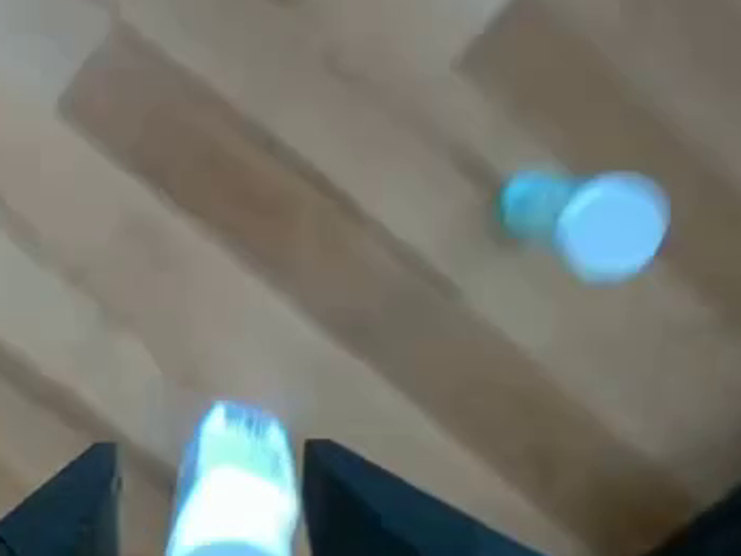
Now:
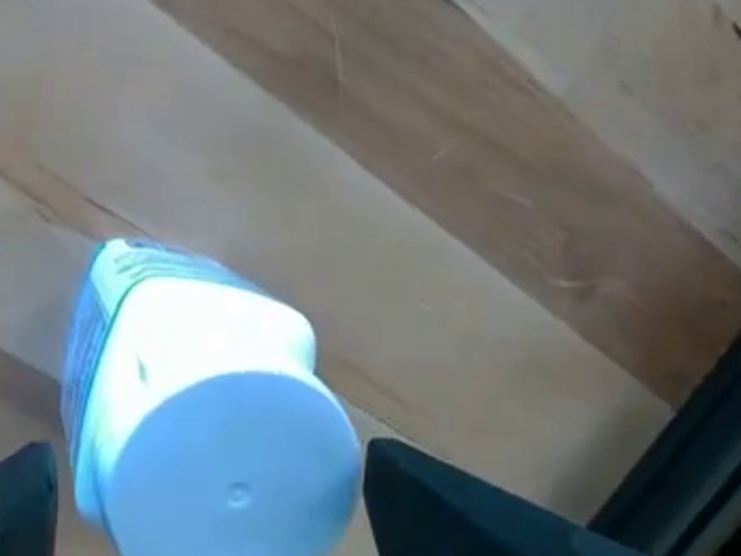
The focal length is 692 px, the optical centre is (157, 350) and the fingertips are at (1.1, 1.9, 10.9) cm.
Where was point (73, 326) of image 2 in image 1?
[189, 449]
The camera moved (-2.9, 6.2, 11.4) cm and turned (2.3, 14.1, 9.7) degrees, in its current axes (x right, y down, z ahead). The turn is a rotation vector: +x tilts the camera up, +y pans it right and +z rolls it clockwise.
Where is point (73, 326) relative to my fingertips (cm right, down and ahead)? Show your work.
Same point in image 1: (189, 449)
Lens distortion: small
Without the rotation = (189, 449) rotated by (-2.3, -14.1, -9.7) degrees = (37, 487)
Parallax in y = 487 − 326 = 161 px
Pixels from centre = 487 − 350 = 137 px
Depth = (focal length × move down − pixels from centre × move ahead) ÷ parallax = (692 × 6.2 − 137 × 11.4) ÷ 161 = (4290.4 − 1561.8) ÷ 161 = 2728.6 ÷ 161 = 16.9 cm
Right of the camera = (x − centre x) × depth ÷ focal length = (73 − 157) × 16.9 ÷ 692 = -2.1 cm
Down from the camera = (y − centre y) × depth ÷ focal length = (326 − 350) × 16.9 ÷ 692 = -0.6 cm
From the fingertips = (right, down, depth) − fingertips = (-2.1, -0.6, 16.9) − (1.1, 1.9, 10.9) = (-3.2, -2.5, 6.0) cm
Between the fingers? no
